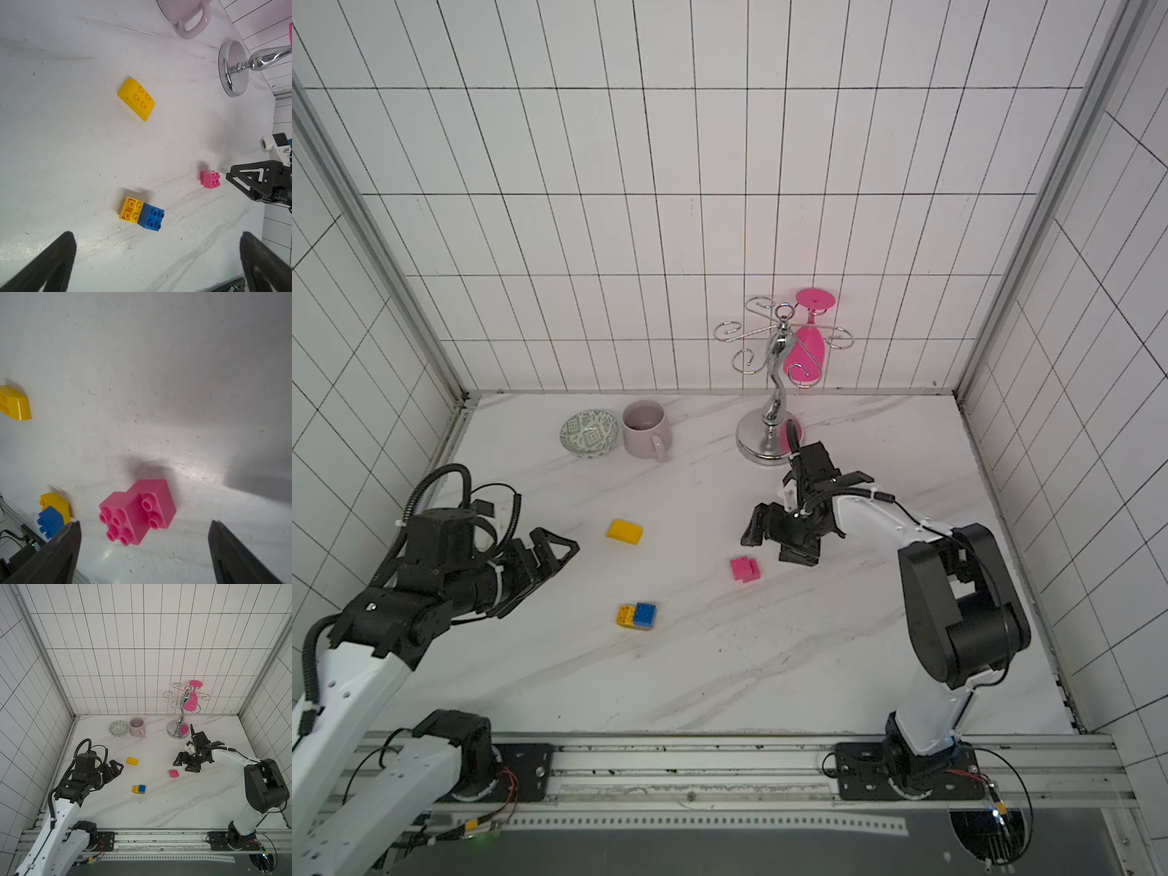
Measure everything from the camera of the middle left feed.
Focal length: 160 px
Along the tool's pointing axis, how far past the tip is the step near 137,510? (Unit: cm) Roughly 2.9 cm.
